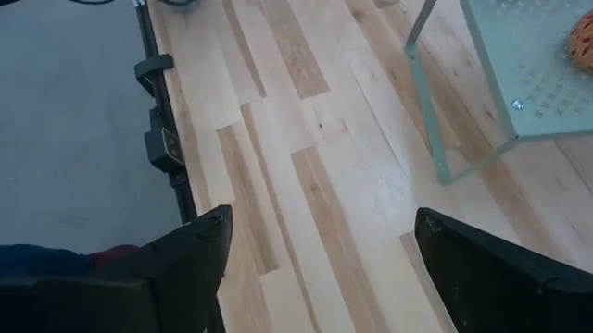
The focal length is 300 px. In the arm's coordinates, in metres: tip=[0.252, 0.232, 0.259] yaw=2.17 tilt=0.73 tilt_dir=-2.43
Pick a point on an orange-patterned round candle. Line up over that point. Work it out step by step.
Orange-patterned round candle: pixel (579, 41)
Going straight down, the gripper lands at: (329, 261)
Gap right in the image ≈ 0.212 m
Gap up in the image ≈ 0.165 m
Image right, in the arm's axes = (cos(yaw), sin(yaw)) = (cos(2.17), sin(2.17)) = (-0.564, 0.826)
Image up, in the arm's axes = (-sin(yaw), cos(yaw)) = (-0.826, -0.564)
Move = gap right × image right + gap up × image up = 0.212 × (-0.564, 0.826) + 0.165 × (-0.826, -0.564) = (-0.256, 0.082) m
Goal = tip + move = (0.252, 0.232) + (-0.256, 0.082) = (-0.004, 0.314) m
Distance to move = √((-0.256)² + 0.082²) = 0.269 m
Lined up to begin with (within 0.02 m)? 0.269 ≥ 0.02, so no
